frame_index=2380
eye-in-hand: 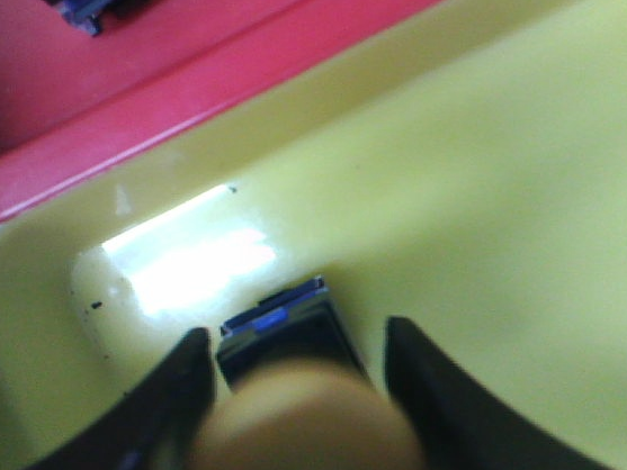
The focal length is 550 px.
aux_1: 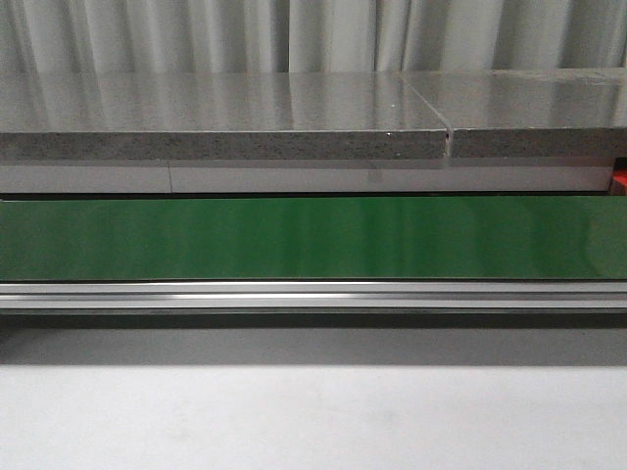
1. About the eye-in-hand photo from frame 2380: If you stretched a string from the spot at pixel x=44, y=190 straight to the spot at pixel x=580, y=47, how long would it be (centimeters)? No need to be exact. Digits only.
15
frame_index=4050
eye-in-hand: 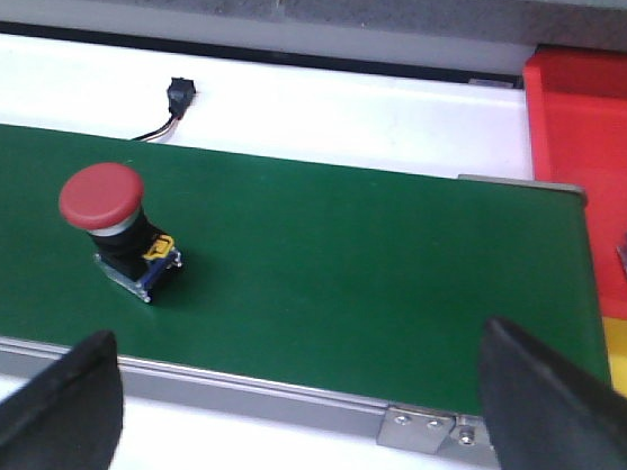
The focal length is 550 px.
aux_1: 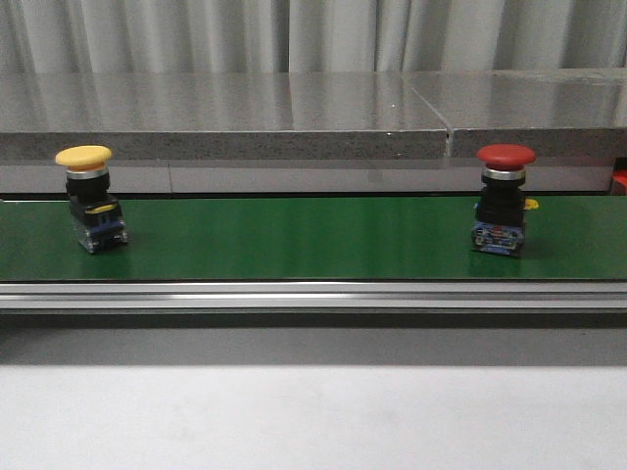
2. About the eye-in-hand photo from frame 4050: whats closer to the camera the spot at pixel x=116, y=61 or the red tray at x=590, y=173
red tray at x=590, y=173
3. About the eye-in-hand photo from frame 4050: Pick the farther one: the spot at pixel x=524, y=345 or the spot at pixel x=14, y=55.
spot at pixel x=14, y=55
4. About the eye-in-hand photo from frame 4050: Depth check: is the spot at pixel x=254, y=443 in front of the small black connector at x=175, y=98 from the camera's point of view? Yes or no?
Yes.
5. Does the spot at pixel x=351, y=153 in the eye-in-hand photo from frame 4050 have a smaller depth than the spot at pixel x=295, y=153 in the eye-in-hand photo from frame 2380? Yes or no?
No.
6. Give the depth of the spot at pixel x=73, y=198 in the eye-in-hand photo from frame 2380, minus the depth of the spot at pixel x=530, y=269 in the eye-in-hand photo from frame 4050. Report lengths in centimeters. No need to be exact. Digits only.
-19
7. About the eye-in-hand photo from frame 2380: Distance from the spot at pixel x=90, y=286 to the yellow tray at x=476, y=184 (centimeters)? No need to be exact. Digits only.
12
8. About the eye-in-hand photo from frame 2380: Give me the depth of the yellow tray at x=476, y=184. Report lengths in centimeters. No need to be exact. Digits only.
16
